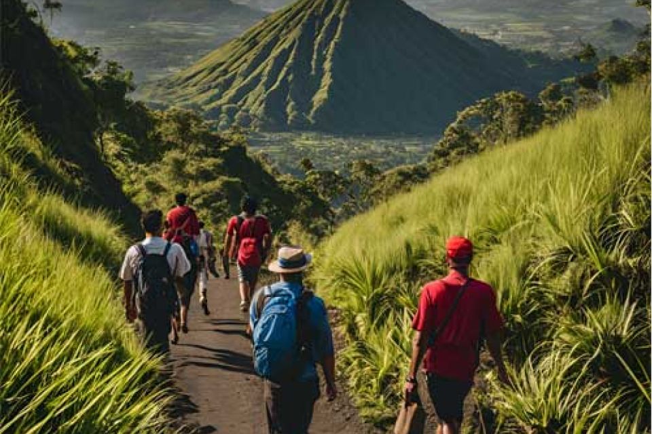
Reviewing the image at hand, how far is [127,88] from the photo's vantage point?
4197cm

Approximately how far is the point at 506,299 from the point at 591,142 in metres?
2.63

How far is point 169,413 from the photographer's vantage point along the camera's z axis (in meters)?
6.46

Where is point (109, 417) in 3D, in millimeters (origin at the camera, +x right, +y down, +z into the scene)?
(-1121, 1037, 3379)

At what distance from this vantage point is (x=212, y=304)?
12258 mm

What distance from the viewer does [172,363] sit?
26.5 ft

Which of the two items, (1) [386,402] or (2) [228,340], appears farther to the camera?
(2) [228,340]

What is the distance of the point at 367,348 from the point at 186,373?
2.20 m

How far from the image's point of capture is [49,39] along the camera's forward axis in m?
19.2

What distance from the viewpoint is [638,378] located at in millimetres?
5367

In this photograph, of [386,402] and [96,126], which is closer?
[386,402]

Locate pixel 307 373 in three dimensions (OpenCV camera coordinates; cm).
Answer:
(-13, 113, 471)

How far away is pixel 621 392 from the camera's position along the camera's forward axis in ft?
17.6

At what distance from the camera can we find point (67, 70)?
1981 centimetres

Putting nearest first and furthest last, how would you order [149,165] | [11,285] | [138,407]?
[138,407] → [11,285] → [149,165]

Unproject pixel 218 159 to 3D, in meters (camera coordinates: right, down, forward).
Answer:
(-7.82, -4.22, 47.53)

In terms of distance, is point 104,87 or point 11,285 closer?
point 11,285

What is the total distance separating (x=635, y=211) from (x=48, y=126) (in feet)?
45.5

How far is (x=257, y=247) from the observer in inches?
374

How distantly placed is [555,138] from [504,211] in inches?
76.6

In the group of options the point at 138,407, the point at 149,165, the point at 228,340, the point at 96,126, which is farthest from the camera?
the point at 149,165

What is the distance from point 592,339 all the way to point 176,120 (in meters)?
51.1

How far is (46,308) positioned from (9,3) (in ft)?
47.6
